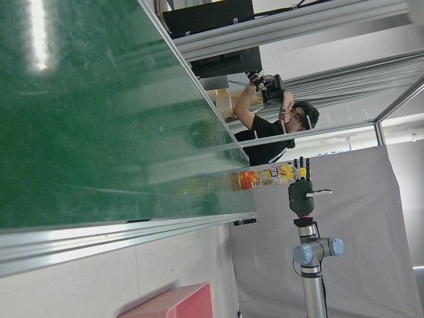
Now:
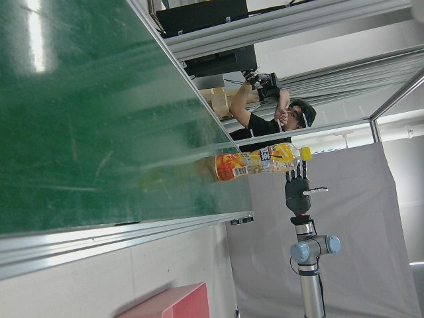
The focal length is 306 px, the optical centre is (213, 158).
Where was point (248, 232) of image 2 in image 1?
[251, 233]
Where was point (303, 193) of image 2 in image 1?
[307, 195]
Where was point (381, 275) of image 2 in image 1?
[384, 278]
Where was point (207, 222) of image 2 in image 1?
[213, 222]
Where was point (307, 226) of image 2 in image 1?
[310, 228]
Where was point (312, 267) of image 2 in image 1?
[315, 270]
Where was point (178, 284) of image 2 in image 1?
[181, 284]
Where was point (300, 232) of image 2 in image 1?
[303, 234]
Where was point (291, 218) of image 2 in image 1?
[295, 220]
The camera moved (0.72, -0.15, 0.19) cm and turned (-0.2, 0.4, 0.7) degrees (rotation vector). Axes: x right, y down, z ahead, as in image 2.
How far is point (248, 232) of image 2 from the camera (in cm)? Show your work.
Match in image 1: (251, 233)
Lens distortion: small
Corrected for the turn = (251, 233) rotated by (0.2, -0.4, -0.7) degrees = (250, 231)
Disparity in x = 250 - 248 = 2 px, too small to triangulate
Depth ≈ 174.3 cm
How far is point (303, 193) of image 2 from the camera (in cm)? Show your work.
Match in image 1: (307, 195)
Lens distortion: small
Corrected for the turn = (307, 195) rotated by (0.2, -0.4, -0.7) degrees = (305, 193)
Disparity in x = 305 - 303 = 2 px, too small to triangulate
Depth ≈ 136.9 cm
